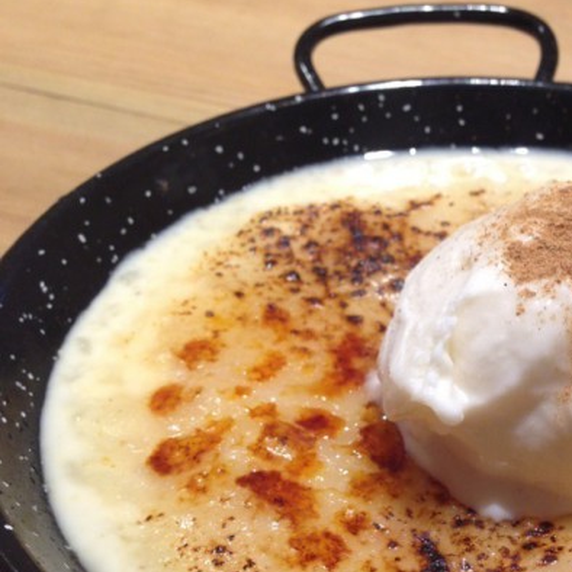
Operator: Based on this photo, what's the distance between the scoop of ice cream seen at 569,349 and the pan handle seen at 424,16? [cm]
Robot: 12.0cm
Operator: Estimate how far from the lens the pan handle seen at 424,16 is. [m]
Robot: 0.349m
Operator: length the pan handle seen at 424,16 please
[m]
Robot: 0.052m
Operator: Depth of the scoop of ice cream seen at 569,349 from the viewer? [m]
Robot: 0.256m
